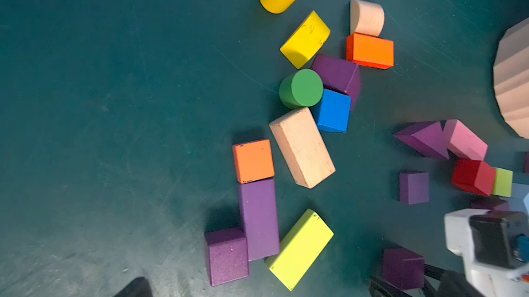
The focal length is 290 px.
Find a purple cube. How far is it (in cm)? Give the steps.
Location: (226, 243)
Edges: (206, 259), (247, 254)
Size in the image = sqrt((247 - 206)^2 + (259 - 254)^2) = 41 px
True size ≈ 3.0 cm
Depth = focal length * true size / size in the image = 290 * 3.0 / 41 = 21.2 cm
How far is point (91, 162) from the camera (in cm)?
20.7
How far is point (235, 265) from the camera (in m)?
0.22
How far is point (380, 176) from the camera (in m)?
0.30
